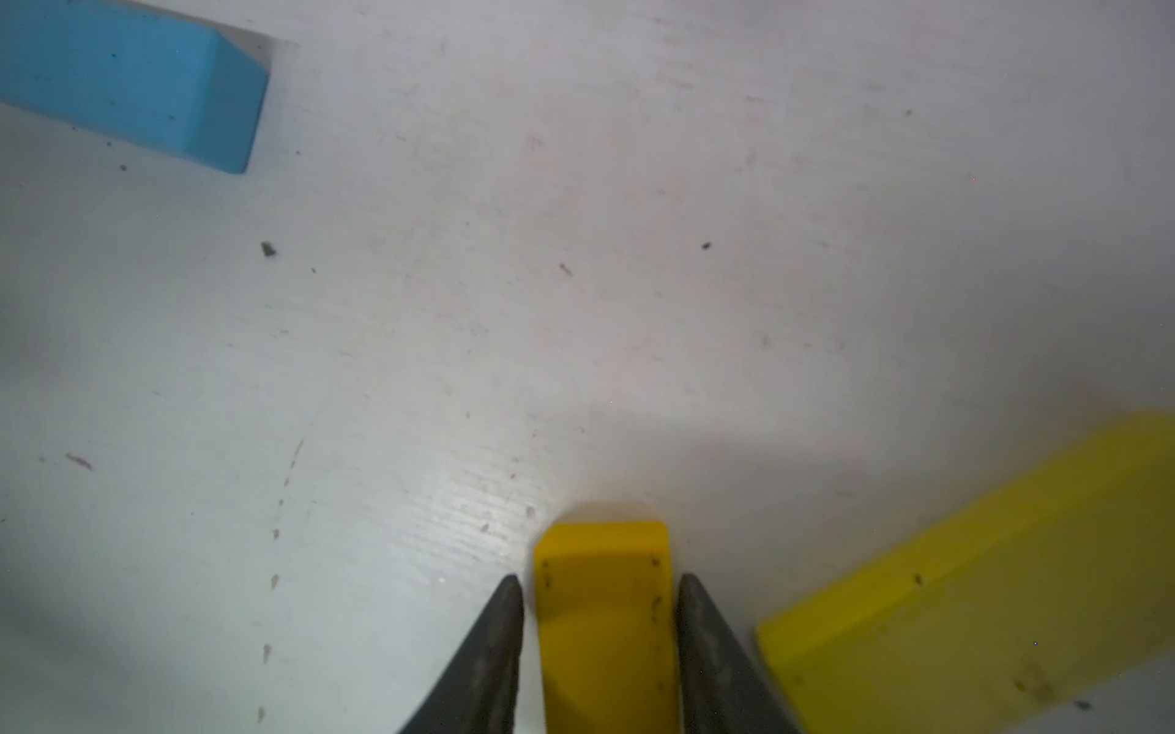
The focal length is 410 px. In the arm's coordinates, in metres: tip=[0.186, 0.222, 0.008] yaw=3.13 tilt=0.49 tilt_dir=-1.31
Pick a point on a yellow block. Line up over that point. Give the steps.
Yellow block: at (604, 634)
Spot straight below the gripper: (592, 599)
Gap right in the picture ≈ 0.004 m
Gap up in the picture ≈ 0.000 m
Picture right, in the arm's axes = (cos(yaw), sin(yaw)) = (cos(3.13), sin(3.13)) = (-1.000, 0.012)
Picture up, in the arm's axes = (-sin(yaw), cos(yaw)) = (-0.012, -1.000)
Move = gap right · picture right + gap up · picture up = 0.004 · (-1.000, 0.012) + 0.000 · (-0.012, -1.000) = (-0.004, 0.000) m
Target = tip + move = (0.186, 0.222) + (-0.004, 0.000) = (0.182, 0.222) m
Length of the move = √((-0.004)² + 0.000²) = 0.004 m
Lined up before the move (within 0.02 m)? 0.004 < 0.02, so yes
